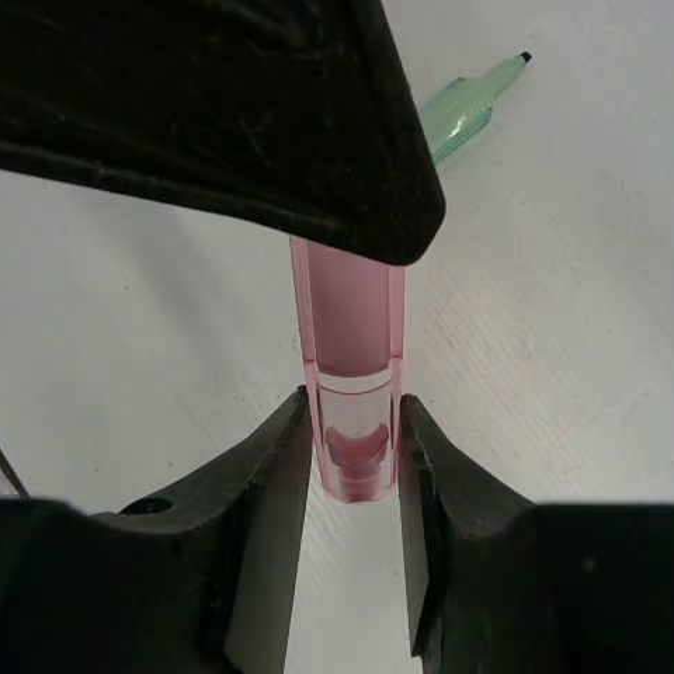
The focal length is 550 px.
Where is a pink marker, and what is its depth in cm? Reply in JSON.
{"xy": [348, 295], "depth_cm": 12.0}
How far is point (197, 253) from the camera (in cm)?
28.3
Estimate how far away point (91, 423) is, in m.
0.280
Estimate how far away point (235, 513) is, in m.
0.072
